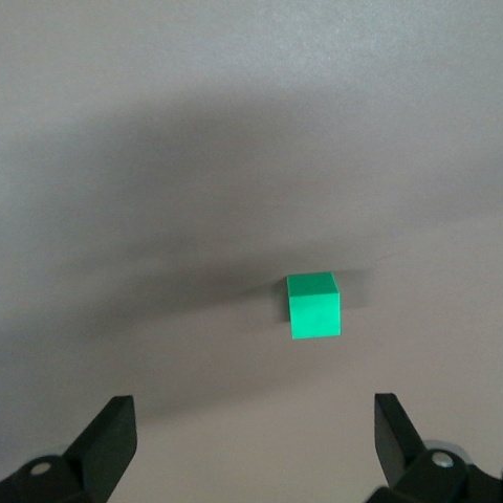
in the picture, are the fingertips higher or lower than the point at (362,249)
lower
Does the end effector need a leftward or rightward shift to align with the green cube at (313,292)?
right
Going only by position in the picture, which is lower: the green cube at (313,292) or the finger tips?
the finger tips
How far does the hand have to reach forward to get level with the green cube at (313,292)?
12.2 cm
